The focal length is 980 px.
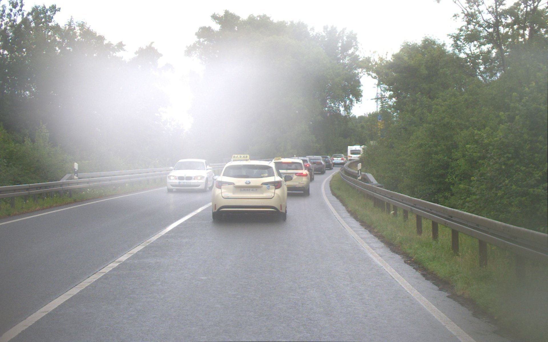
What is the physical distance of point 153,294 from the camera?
35.8 ft

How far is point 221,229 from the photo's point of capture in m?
20.2

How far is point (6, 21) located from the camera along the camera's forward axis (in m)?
48.8

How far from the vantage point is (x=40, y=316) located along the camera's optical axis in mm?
9114

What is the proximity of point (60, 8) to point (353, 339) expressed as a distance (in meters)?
52.5

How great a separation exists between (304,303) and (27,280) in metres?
3.71

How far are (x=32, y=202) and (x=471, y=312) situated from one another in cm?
2184

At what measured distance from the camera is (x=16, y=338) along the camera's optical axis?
26.9ft

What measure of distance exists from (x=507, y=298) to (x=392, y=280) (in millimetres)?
2516

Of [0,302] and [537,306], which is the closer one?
[537,306]

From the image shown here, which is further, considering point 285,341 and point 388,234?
point 388,234

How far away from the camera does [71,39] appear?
4815cm

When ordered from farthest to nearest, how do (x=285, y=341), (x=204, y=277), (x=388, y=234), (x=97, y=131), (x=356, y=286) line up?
(x=97, y=131) → (x=388, y=234) → (x=204, y=277) → (x=356, y=286) → (x=285, y=341)

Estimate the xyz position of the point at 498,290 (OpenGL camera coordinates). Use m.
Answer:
(2.29, -1.24, -9.90)

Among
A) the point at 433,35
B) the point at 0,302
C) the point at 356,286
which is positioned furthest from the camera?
the point at 433,35

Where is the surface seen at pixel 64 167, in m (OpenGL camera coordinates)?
(-8.21, 0.00, -38.75)

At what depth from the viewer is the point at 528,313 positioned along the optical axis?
9425 mm

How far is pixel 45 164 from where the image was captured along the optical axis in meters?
36.3

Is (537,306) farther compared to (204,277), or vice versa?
(204,277)

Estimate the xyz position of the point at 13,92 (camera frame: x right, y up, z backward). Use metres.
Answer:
(-13.47, 3.89, -50.87)

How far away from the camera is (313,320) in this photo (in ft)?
30.4

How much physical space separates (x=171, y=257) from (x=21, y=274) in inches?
107

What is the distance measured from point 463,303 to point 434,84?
3984 cm
